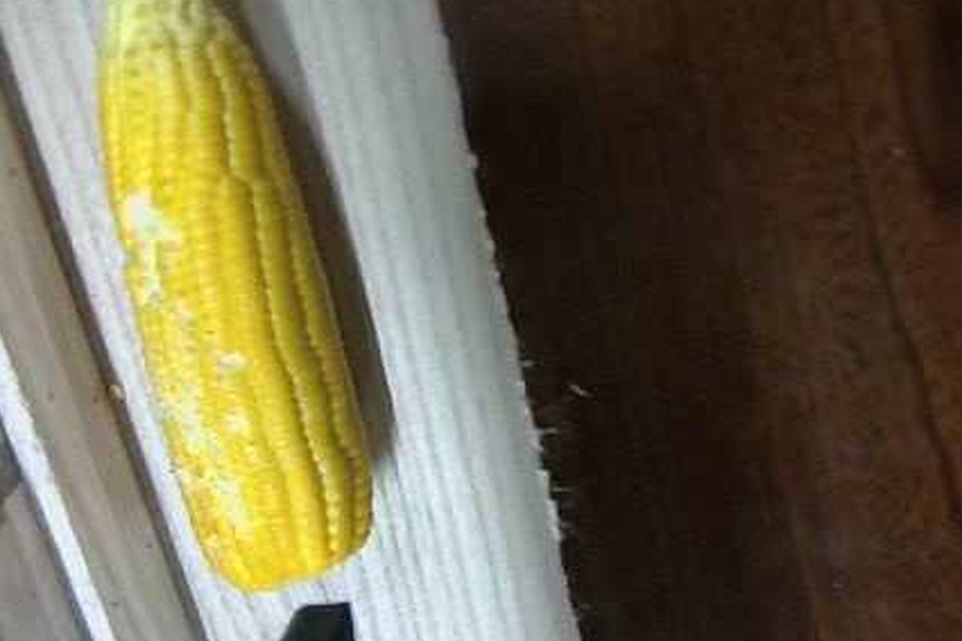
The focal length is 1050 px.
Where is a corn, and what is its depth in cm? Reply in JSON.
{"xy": [225, 272], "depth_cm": 26.5}
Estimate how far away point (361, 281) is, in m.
0.310
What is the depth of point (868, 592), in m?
0.248
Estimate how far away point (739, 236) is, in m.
0.221
